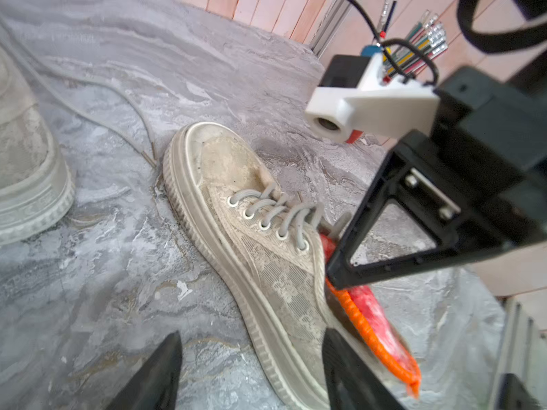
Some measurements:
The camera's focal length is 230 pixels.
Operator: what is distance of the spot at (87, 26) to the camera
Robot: Approximately 25.1 cm.
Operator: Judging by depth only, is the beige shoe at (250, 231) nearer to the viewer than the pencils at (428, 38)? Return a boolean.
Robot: True
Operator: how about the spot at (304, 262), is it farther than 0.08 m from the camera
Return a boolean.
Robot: True
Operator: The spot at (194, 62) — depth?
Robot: Approximately 32.5 cm.
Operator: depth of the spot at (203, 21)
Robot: Approximately 39.5 cm.
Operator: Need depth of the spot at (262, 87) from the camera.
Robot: Approximately 38.5 cm.
